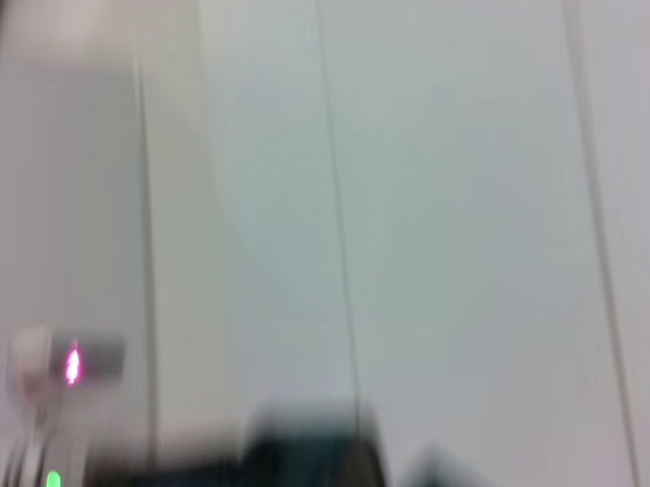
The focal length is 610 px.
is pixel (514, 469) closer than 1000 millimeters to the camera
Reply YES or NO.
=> YES
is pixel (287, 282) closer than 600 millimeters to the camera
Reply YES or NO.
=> NO
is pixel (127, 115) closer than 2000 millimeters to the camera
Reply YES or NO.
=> YES
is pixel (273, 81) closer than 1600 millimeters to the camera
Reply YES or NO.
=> YES
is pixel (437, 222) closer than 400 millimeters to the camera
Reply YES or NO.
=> NO
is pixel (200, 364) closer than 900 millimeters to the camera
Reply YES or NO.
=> NO
